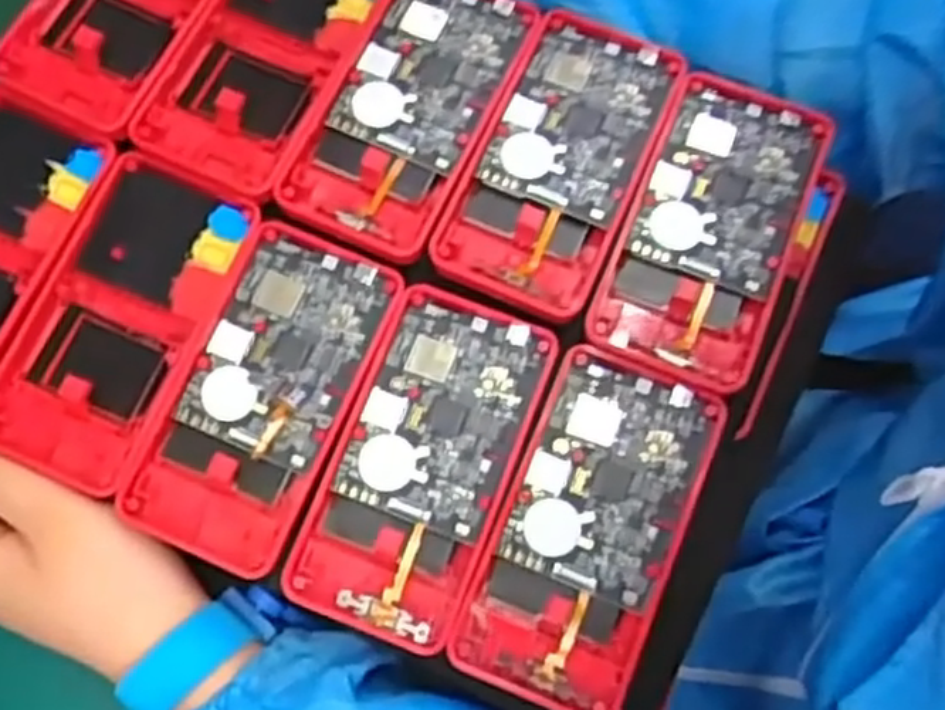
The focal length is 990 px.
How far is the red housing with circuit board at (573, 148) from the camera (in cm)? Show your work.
Opposite edges: (615, 30), (496, 299)
True size ≈ 11.4 cm
Apparent size = sqrt((615 - 496)^2 + (299 - 30)^2) = 294 px
Distance = focal length * true size / apparent size = 990 * 11.4 / 294 = 38.4 cm
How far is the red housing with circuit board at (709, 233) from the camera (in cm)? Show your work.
Opposite edges: (768, 94), (658, 367)
True size ≈ 11.2 cm
Apparent size = sqrt((768 - 658)^2 + (367 - 94)^2) = 294 px
Distance = focal length * true size / apparent size = 990 * 11.2 / 294 = 37.7 cm
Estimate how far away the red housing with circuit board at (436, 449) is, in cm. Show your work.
Opposite edges: (481, 304), (353, 628)
True size ≈ 12.5 cm
Apparent size = sqrt((481 - 353)^2 + (628 - 304)^2) = 348 px
Distance = focal length * true size / apparent size = 990 * 12.5 / 348 = 35.6 cm
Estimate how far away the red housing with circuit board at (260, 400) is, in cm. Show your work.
Opposite edges: (332, 243), (186, 552)
True size ≈ 12.4 cm
Apparent size = sqrt((332 - 186)^2 + (552 - 243)^2) = 342 px
Distance = focal length * true size / apparent size = 990 * 12.4 / 342 = 35.9 cm
